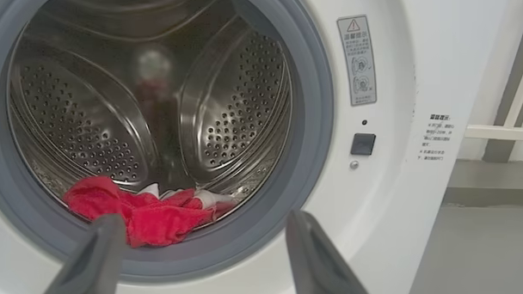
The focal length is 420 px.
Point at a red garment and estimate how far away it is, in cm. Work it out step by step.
Location: (159, 219)
Endpoints: (67, 204), (202, 224)
Span in pixels = sqrt((202 - 67)**2 + (224 - 204)**2) = 136 px
Real span ~ 16.2 cm
Depth = focal length * real span / span in pixels = 420 * 16.2 / 136 = 50.0 cm
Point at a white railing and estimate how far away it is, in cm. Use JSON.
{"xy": [503, 131], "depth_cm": 148.0}
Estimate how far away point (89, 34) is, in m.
0.680
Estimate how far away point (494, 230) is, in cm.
127.1
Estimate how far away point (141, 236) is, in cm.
47.1
